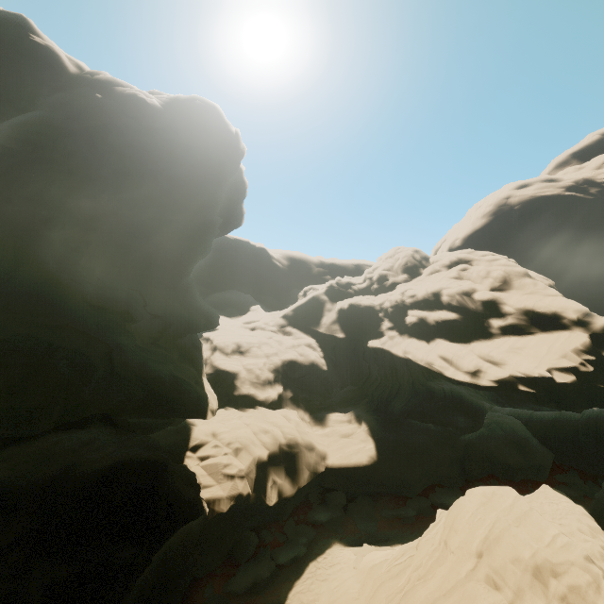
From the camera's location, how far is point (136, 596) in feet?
39.9

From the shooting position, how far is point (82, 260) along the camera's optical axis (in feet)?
55.2

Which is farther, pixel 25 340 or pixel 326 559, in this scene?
pixel 326 559

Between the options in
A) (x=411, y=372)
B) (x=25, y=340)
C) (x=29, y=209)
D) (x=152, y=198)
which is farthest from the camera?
(x=411, y=372)

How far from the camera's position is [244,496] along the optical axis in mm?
18500

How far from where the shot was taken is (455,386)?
2767 cm

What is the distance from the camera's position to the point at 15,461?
401 inches

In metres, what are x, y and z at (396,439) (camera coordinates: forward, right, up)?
(29.34, 9.22, -13.34)

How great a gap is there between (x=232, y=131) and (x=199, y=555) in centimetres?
2965

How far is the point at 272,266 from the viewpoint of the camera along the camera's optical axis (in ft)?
213

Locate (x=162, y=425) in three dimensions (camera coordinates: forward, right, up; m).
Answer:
(16.98, -7.83, -6.93)

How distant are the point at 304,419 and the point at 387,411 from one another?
28.7 ft

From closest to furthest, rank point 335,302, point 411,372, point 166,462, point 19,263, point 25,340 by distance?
1. point 166,462
2. point 25,340
3. point 19,263
4. point 411,372
5. point 335,302

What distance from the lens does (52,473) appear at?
9562mm

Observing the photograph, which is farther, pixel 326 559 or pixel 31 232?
pixel 326 559

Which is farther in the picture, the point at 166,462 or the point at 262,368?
the point at 262,368

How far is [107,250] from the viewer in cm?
1797

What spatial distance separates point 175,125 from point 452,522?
28.5 m

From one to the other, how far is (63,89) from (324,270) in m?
60.3

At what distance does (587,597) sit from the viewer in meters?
10.1

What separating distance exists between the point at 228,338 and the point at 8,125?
2373 centimetres

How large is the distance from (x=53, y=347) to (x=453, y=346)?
27.3 meters

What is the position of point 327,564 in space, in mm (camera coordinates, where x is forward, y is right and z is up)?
(19188, 1589, -16699)
